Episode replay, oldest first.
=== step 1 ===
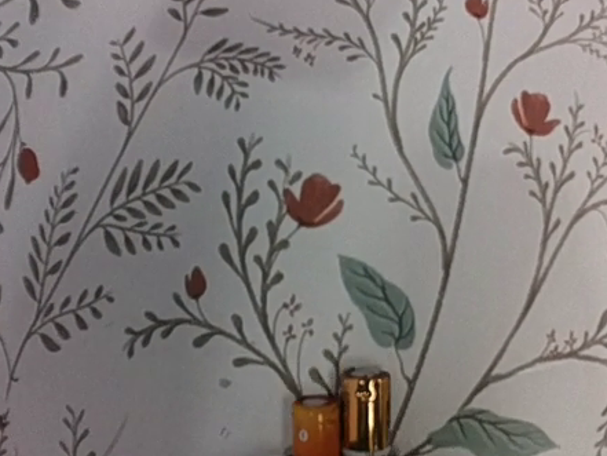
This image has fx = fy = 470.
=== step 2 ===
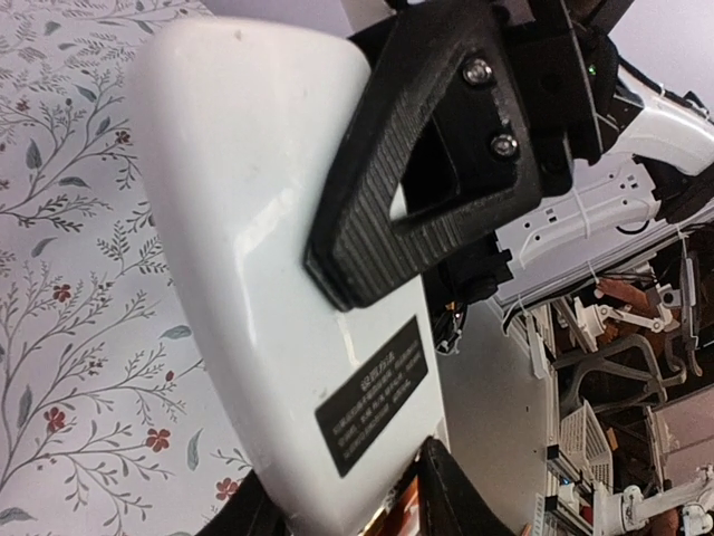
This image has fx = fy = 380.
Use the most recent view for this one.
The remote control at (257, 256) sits 2.1 in from the camera.
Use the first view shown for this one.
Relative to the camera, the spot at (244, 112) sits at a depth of 4.3 in.
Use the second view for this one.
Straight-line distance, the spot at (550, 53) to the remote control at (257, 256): 3.8 in.
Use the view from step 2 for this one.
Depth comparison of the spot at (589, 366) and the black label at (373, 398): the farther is the spot at (589, 366).
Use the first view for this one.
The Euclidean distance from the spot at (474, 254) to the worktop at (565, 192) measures 1.1 in.
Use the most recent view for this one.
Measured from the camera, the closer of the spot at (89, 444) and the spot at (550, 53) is the spot at (550, 53).
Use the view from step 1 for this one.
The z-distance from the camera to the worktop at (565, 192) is 3.8 in.
